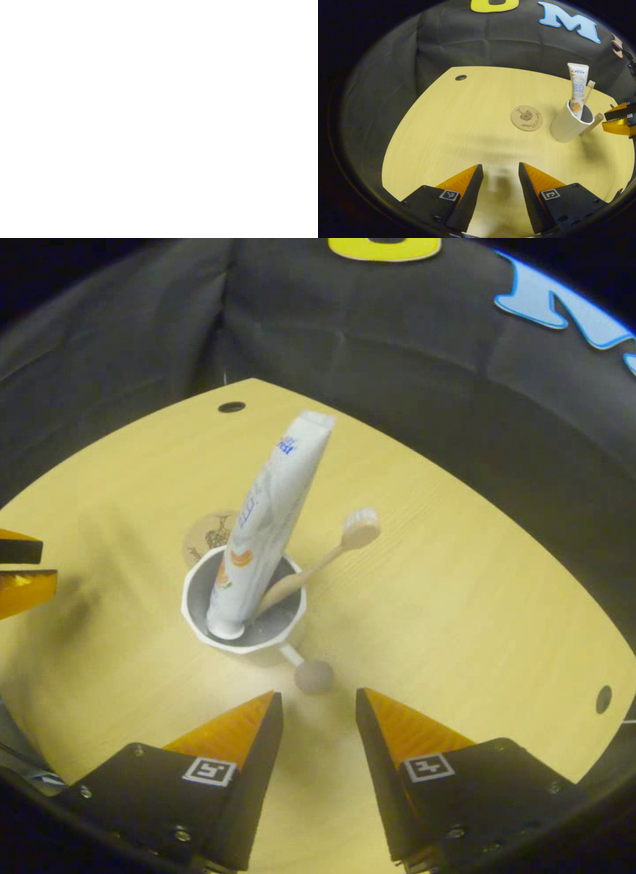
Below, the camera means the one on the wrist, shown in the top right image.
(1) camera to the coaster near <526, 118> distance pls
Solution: 26.0 cm
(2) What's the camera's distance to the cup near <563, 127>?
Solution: 17.1 cm
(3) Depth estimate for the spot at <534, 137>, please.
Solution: 22.3 cm
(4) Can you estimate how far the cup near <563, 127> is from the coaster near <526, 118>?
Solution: 10.4 cm
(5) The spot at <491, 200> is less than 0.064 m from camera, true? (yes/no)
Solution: No
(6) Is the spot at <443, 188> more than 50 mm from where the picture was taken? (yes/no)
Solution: Yes
